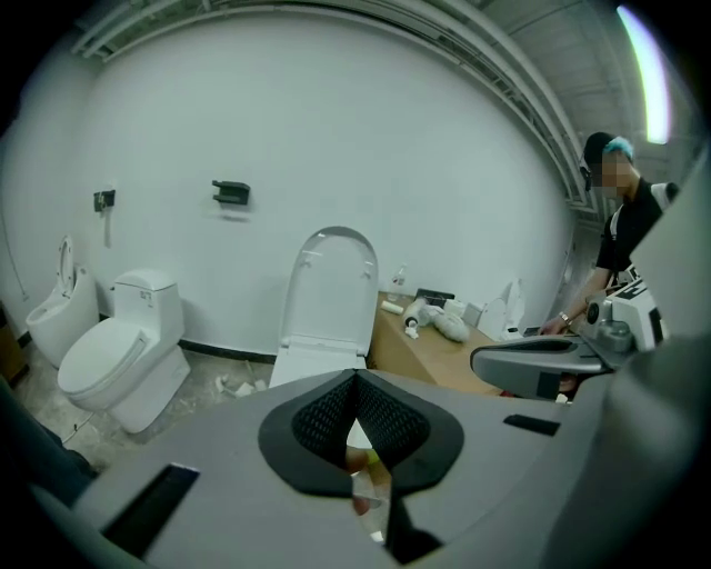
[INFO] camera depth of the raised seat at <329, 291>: 69 cm
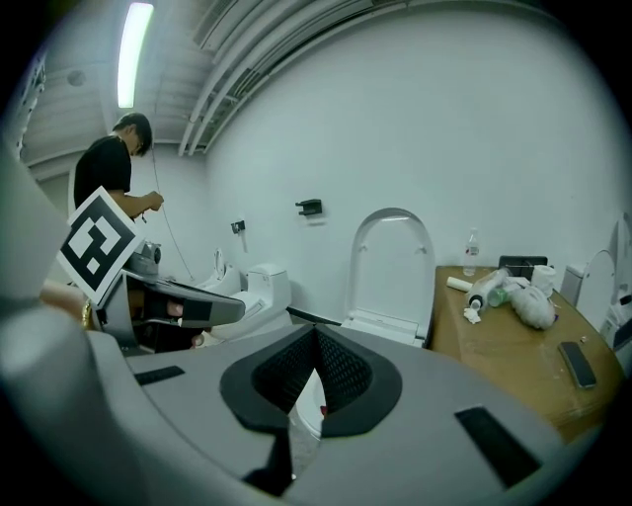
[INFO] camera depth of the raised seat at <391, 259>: 60 cm
